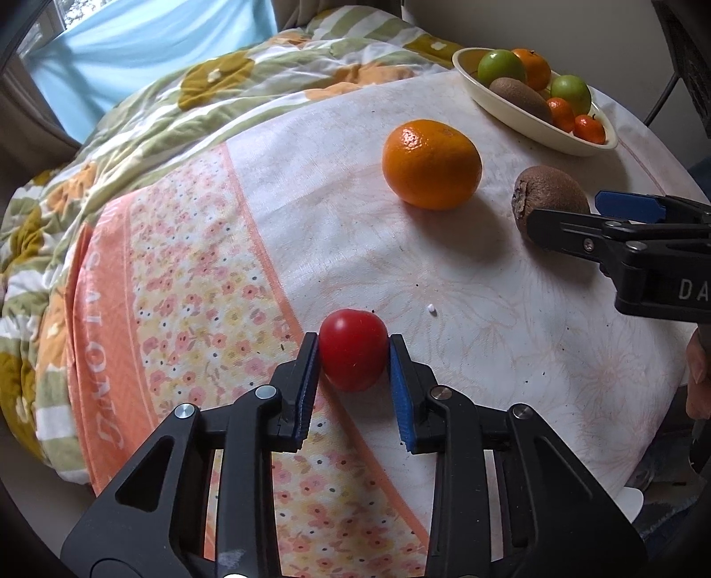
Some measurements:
**Would it be wrong to deny that the kiwi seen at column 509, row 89 is to the right of the small red round tomato seen at column 354, row 342, from the camera's perspective?**
yes

**From the camera's view, the small red round tomato seen at column 354, row 342 is not on which side of the kiwi: right or left?**
right

**Would shoving the cloth seen at column 178, row 117 rightward bring it closer to the middle of the picture?**
yes

